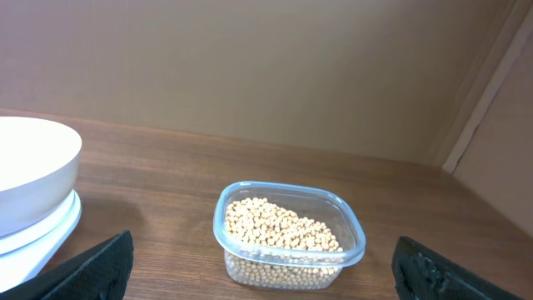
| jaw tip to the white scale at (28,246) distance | 11in. |
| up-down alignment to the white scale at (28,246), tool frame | Down 5in. |
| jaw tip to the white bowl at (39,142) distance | 14in. |
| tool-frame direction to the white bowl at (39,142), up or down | Down. |
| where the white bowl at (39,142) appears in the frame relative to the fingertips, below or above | Above. |
